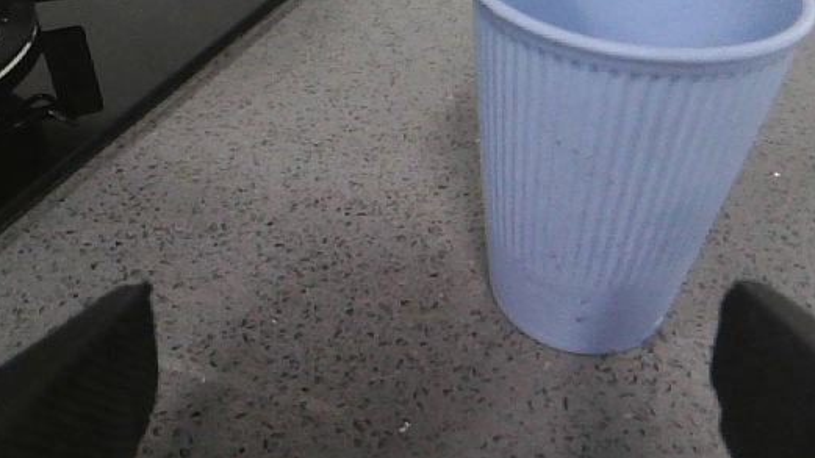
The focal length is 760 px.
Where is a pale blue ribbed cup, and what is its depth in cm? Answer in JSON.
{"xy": [704, 14], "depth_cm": 21.0}
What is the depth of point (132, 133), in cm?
31.0
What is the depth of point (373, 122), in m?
0.32
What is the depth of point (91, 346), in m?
0.09
